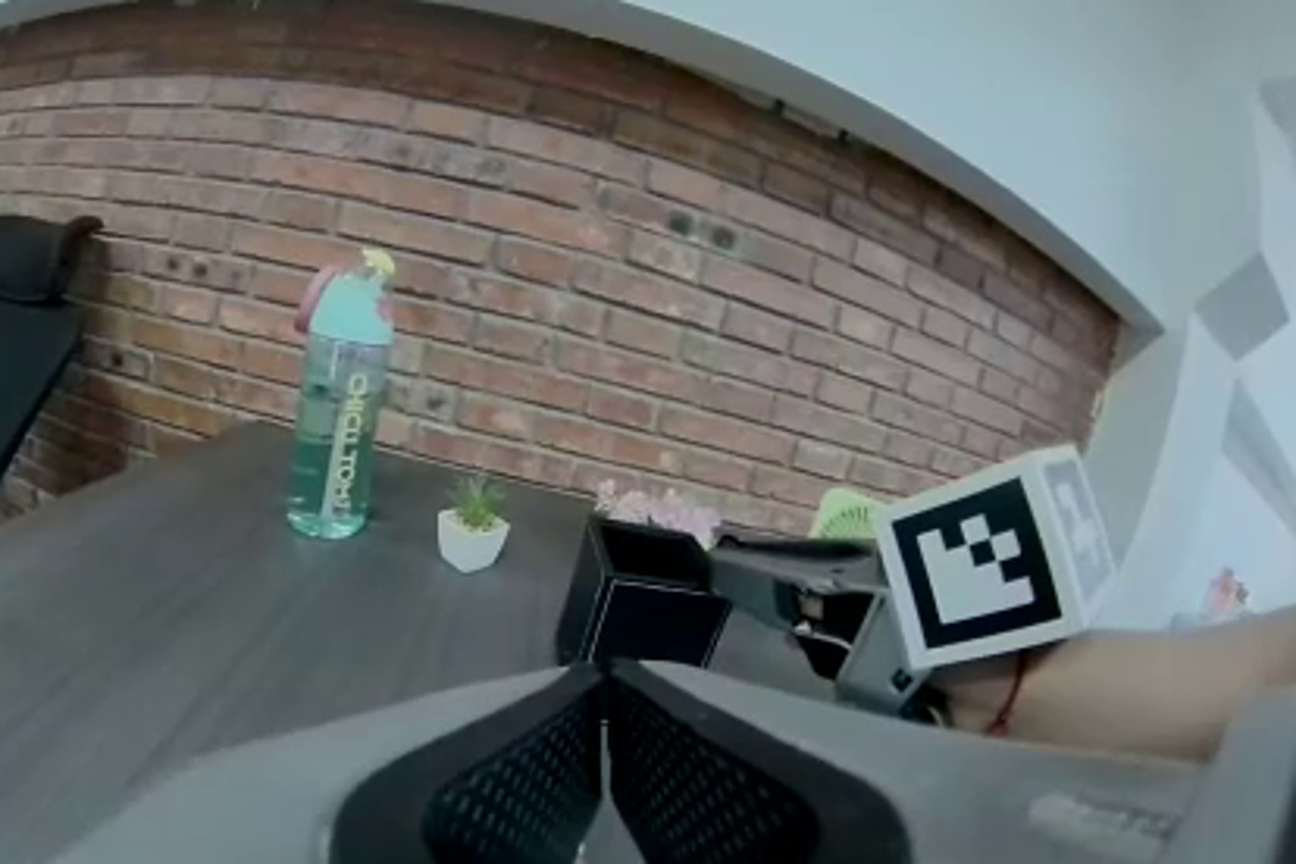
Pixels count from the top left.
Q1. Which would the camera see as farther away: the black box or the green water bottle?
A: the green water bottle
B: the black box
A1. A: the green water bottle

